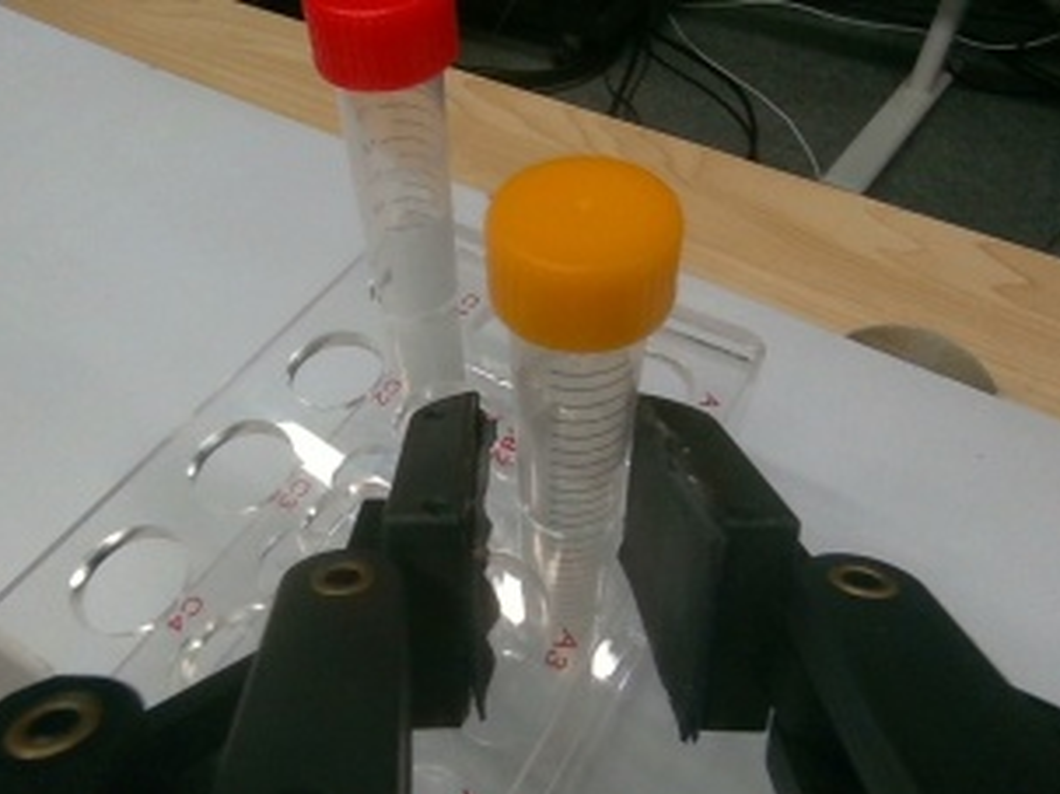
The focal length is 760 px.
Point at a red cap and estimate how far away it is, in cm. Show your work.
Position in the image: (386, 43)
Edges: (313, 45), (456, 45)
Apparent size = 456 - 313 = 143 px
Physical size ≈ 2.0 cm
Distance = focal length × physical size / apparent size = 760 × 2.0 / 143 = 10.6 cm
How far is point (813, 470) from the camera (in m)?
0.199
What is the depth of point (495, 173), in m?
0.319
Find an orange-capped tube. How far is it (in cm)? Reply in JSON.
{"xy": [582, 236], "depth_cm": 7.6}
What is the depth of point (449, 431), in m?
0.092
